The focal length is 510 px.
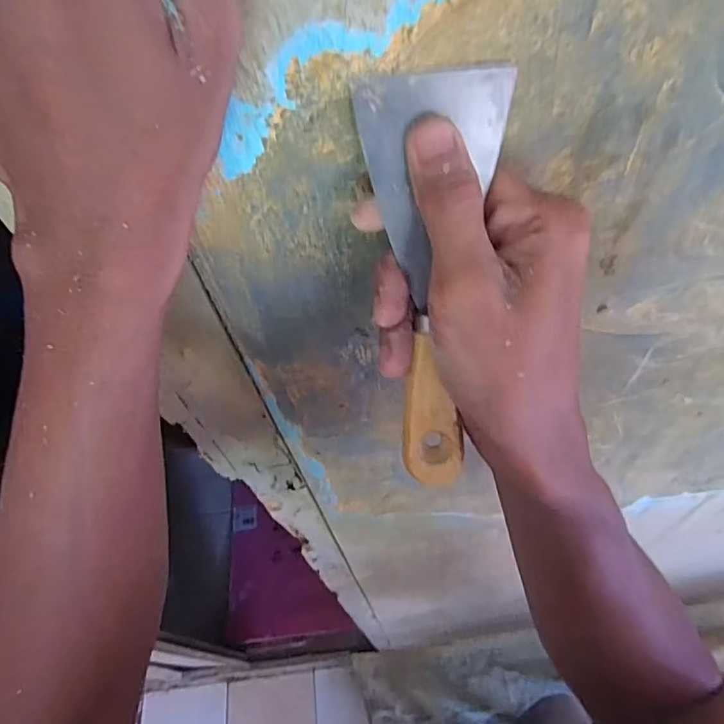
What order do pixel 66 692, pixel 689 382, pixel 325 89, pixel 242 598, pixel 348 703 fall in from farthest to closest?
1. pixel 242 598
2. pixel 348 703
3. pixel 689 382
4. pixel 66 692
5. pixel 325 89

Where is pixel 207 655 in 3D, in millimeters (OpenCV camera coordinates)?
(-514, 976, 1710)

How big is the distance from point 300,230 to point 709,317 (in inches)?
10.35

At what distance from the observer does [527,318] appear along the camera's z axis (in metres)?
0.184

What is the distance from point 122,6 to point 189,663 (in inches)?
78.23

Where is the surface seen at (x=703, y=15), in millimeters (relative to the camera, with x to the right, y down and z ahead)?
(116, -118, 175)

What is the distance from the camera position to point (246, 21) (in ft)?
0.530

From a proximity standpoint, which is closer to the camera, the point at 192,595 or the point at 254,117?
the point at 254,117

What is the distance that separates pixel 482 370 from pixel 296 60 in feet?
0.408

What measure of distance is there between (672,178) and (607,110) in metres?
0.056

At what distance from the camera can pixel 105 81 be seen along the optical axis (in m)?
0.130

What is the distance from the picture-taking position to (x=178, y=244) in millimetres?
179

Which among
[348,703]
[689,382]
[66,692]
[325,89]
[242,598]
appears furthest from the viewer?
[242,598]

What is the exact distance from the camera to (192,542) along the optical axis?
191.8 cm

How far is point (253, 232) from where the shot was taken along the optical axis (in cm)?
22.8

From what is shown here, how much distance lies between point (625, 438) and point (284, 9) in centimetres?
43.5

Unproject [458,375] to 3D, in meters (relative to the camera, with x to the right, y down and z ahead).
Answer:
(0.037, 0.005, 0.194)

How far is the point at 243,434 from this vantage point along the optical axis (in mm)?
373

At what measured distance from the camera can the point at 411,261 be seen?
0.207m

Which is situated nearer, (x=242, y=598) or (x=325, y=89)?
(x=325, y=89)

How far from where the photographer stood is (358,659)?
5.573 ft

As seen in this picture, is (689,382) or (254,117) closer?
(254,117)

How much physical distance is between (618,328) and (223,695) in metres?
1.861
